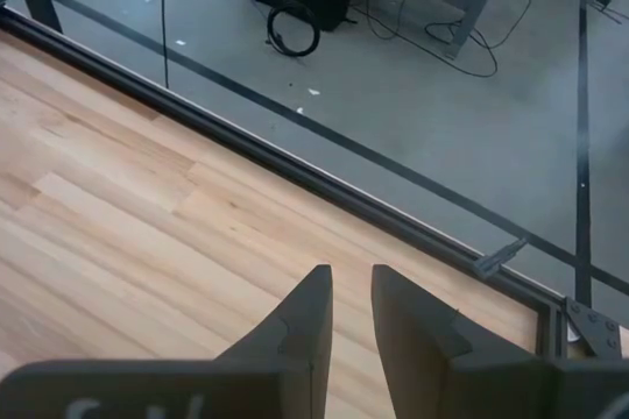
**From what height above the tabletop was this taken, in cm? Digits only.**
33.8

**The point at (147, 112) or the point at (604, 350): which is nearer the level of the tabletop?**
point at (147, 112)

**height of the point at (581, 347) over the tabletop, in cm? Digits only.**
1.6

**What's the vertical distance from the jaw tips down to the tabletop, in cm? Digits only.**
24.4

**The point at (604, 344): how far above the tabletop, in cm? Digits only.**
2.5

